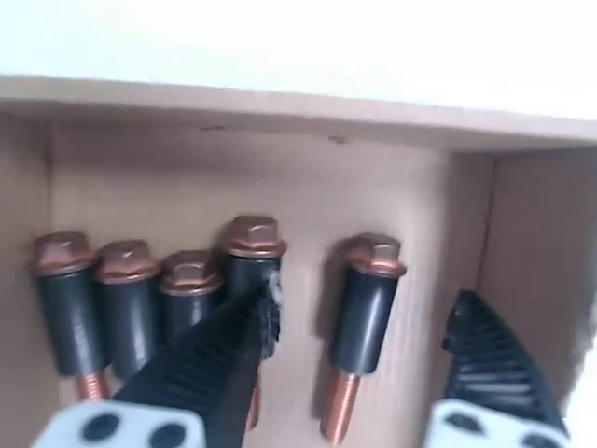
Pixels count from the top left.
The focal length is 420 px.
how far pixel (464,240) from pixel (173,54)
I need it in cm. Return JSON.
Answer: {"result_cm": 12}
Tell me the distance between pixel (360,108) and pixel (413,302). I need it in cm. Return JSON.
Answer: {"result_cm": 9}
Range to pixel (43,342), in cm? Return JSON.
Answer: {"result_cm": 14}
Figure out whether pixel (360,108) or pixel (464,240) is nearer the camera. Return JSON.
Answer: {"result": "pixel (360,108)"}
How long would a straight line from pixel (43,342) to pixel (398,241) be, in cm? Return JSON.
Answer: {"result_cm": 13}
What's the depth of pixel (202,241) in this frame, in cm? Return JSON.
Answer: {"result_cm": 15}
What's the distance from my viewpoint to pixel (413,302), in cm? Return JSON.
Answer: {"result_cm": 15}
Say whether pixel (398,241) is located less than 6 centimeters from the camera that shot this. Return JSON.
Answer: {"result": false}
